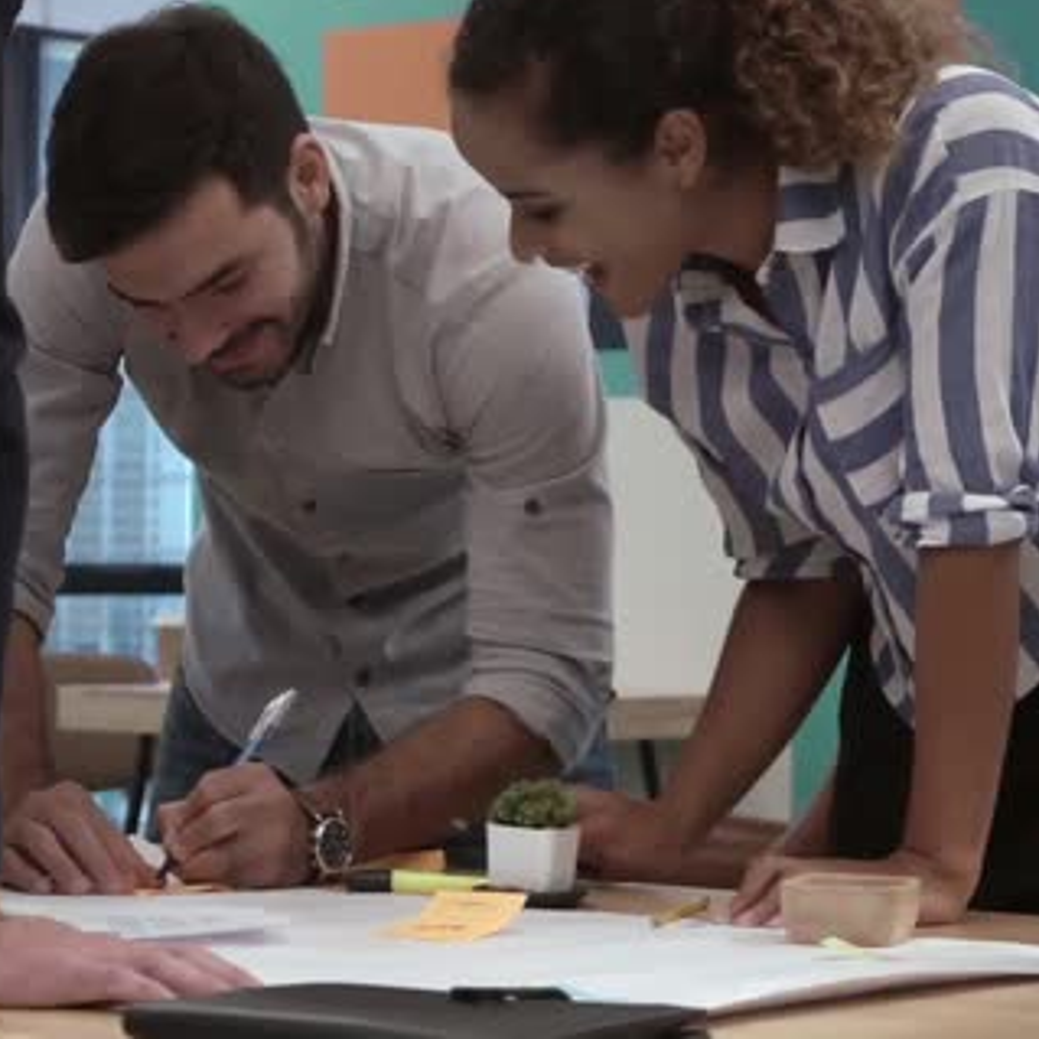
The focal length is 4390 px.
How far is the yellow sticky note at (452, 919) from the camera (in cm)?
231.8
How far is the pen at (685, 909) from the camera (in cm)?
239.7
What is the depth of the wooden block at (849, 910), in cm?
221.8
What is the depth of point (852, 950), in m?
2.194
